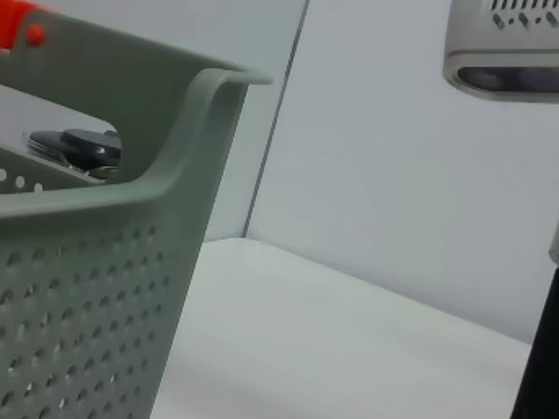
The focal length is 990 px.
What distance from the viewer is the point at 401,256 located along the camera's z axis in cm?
90.5

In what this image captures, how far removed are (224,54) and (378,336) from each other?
10.29 inches

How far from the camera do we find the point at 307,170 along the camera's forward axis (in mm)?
931

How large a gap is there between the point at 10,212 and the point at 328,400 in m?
0.413

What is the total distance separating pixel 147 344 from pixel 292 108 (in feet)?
2.028

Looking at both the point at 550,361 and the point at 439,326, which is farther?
the point at 439,326

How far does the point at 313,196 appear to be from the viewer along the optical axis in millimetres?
931

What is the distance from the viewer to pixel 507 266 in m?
0.873

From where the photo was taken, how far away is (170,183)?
0.289m

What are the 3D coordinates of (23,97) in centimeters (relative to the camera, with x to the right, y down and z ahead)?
(-16.2, -7.1, 62.1)

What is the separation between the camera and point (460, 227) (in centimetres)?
88.5

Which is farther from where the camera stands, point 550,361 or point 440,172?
point 440,172

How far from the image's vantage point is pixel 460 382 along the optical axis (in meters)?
0.710

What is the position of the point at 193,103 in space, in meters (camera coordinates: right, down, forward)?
(-0.026, -0.032, 0.294)

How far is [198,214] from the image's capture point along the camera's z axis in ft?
1.103

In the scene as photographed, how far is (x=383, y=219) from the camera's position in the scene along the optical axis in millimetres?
909

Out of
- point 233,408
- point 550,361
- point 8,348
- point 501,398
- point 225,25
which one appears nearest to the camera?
point 8,348

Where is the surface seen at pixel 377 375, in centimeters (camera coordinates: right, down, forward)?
(6.5, 11.2, 67.3)

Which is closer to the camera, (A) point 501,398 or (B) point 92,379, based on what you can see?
(B) point 92,379

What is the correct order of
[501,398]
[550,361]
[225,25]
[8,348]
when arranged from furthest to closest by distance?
[225,25] → [501,398] → [550,361] → [8,348]

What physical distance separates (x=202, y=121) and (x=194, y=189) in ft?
0.127

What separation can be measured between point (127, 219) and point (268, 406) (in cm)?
30.6

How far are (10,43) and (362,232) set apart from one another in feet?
1.780
